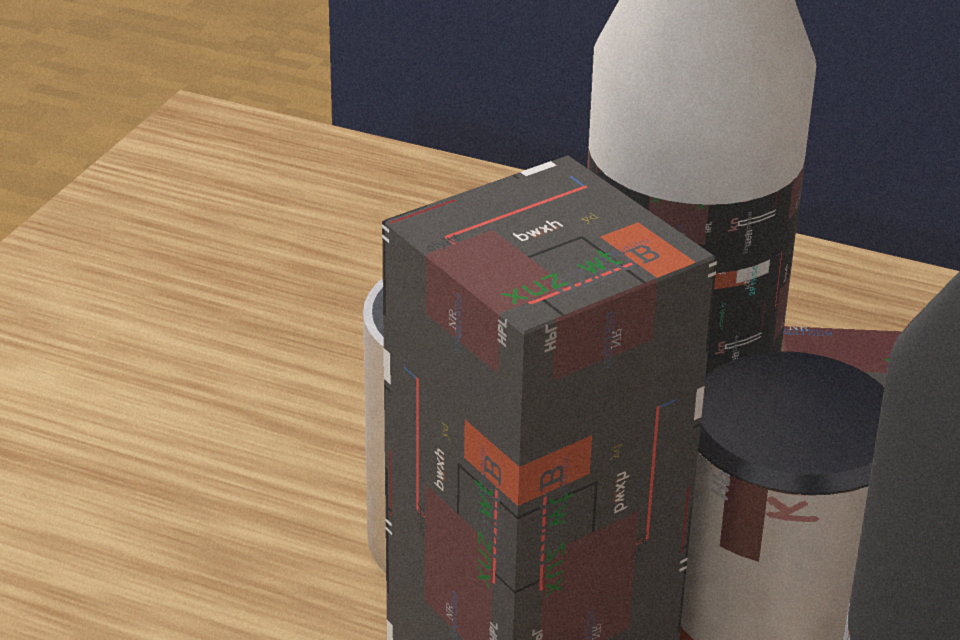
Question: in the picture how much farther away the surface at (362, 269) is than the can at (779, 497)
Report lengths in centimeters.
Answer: 29.0 cm

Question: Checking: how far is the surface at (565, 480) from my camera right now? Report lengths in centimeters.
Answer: 59.9 cm

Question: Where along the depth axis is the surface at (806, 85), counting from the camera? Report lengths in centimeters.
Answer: 68.2 cm

